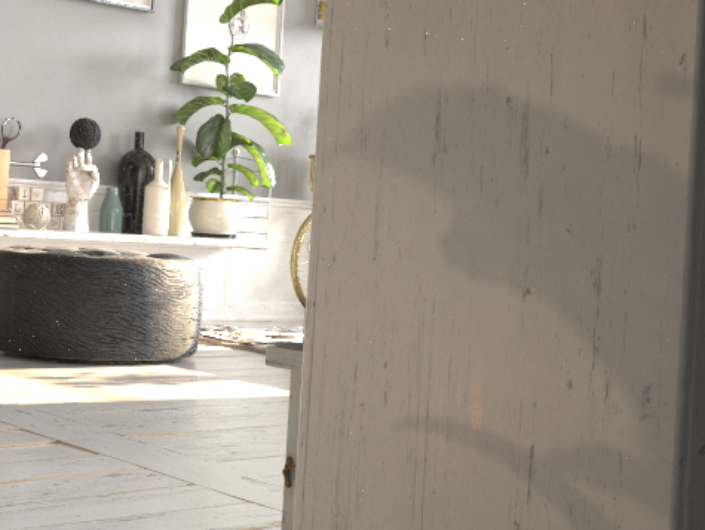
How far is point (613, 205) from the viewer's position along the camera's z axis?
1.02 meters

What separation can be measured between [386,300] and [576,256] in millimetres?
215

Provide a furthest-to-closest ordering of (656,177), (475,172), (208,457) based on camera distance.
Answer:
(208,457), (475,172), (656,177)

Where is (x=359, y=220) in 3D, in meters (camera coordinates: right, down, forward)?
(0.01, -0.04, 1.23)

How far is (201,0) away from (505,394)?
5.19 meters

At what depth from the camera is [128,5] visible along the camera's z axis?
576 centimetres

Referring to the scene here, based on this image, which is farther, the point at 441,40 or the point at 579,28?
the point at 441,40

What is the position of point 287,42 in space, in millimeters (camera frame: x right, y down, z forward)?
(-323, -1101, 6438)

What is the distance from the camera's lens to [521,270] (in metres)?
1.09

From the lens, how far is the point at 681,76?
979mm

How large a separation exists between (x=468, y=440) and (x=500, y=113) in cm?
28

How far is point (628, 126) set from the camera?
1013 mm

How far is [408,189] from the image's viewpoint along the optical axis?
46.6 inches

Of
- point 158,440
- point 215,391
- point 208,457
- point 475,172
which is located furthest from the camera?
point 215,391

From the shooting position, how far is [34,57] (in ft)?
18.0

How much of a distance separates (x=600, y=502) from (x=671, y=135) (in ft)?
0.94

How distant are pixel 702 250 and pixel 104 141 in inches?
197

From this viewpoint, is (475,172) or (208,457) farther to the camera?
(208,457)

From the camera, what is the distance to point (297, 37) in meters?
6.48

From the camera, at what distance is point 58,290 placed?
4043 millimetres

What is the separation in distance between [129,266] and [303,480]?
2897mm

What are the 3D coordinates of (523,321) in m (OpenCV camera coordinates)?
(0.14, 0.05, 1.08)

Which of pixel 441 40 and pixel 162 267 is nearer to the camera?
pixel 441 40
